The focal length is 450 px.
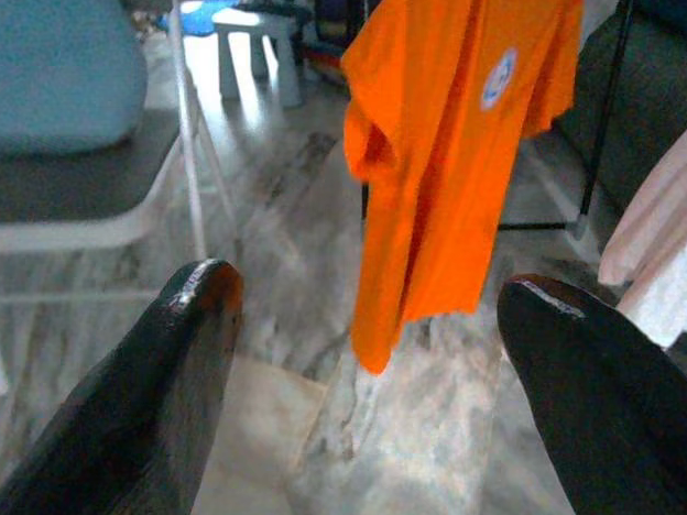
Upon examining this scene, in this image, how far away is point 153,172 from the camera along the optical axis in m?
0.65

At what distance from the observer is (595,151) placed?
0.99m

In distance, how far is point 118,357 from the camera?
6.6 centimetres

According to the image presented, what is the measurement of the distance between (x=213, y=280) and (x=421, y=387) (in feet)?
2.63

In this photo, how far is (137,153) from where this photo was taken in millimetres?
684

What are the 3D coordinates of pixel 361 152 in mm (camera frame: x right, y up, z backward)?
(15, 89, -383)

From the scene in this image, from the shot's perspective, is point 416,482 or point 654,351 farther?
point 416,482

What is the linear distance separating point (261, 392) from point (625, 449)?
32.31 inches

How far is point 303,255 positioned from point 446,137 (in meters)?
0.62

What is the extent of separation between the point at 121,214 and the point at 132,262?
516 mm

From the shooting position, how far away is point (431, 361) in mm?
873

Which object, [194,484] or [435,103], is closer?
[194,484]

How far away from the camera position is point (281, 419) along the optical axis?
793 mm

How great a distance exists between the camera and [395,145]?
359 mm

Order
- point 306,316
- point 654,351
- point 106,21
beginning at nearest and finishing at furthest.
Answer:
point 654,351 → point 106,21 → point 306,316

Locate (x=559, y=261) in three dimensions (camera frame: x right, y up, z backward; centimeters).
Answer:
(51.5, -0.9, -106.5)

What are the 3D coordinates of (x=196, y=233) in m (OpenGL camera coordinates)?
(-0.249, 0.040, -0.761)

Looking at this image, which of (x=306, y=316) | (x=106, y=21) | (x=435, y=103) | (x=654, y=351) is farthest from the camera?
(x=306, y=316)

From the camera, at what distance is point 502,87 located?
0.56m

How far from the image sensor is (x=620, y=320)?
0.07 meters

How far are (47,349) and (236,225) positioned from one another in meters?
0.48

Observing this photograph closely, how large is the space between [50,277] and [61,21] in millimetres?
601
